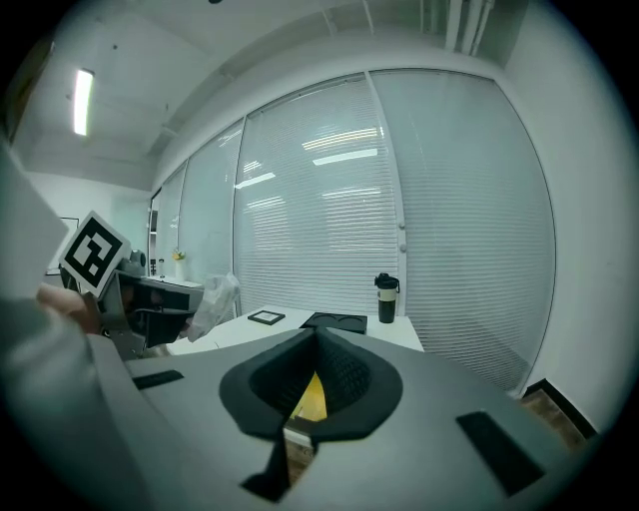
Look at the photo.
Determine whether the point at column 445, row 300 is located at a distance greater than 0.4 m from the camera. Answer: Yes
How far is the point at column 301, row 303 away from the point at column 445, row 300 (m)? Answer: 0.73
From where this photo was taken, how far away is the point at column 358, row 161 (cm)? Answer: 70
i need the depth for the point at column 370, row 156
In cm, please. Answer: 68
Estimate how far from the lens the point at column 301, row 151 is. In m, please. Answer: 0.81
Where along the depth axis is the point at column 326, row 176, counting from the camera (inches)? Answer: 30
